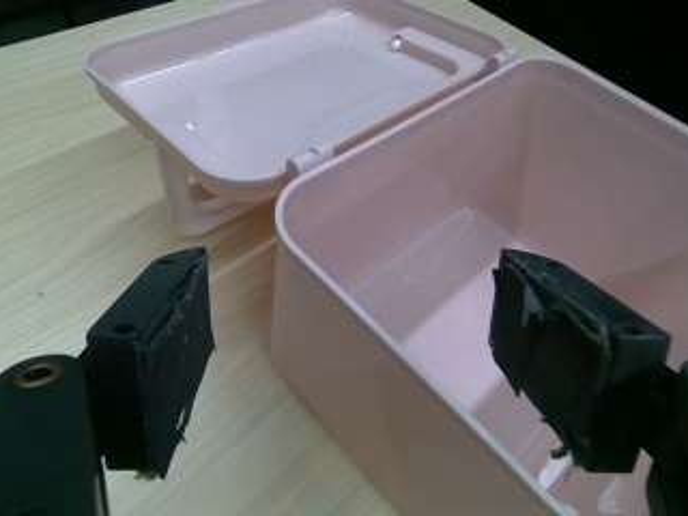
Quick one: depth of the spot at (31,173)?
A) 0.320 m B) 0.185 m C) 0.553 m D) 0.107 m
A
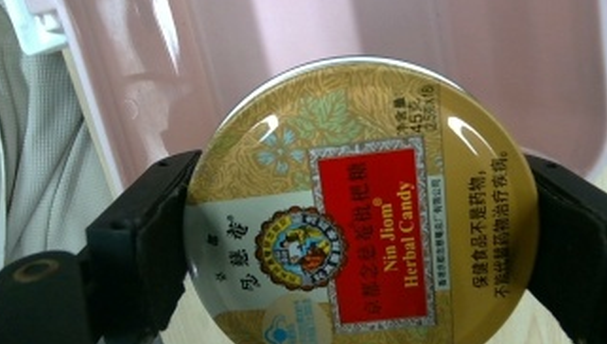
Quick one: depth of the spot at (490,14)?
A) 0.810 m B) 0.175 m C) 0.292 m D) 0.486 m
B
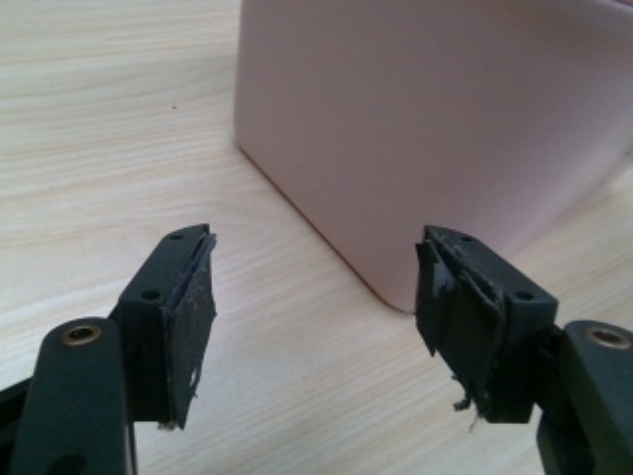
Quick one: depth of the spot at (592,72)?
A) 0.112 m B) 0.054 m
A
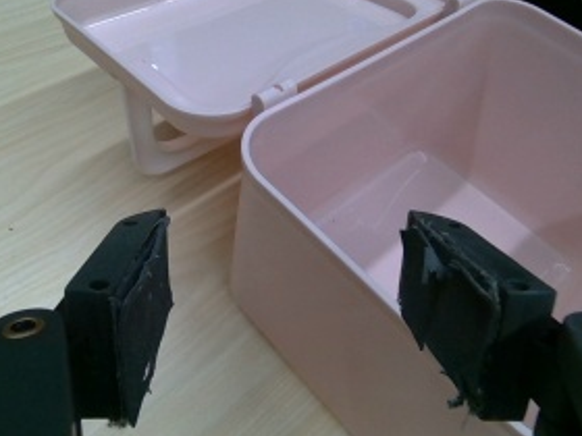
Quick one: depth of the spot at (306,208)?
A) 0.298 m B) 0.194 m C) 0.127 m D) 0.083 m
A
